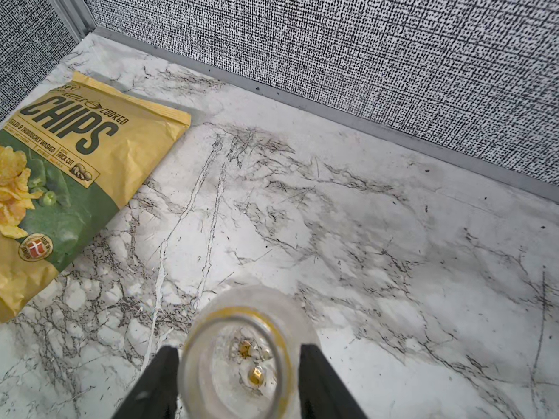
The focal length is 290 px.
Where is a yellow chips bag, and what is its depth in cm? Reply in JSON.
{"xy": [11, 216], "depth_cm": 28.7}
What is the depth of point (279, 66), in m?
0.415
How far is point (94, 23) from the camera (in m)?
0.554
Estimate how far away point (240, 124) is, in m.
0.395
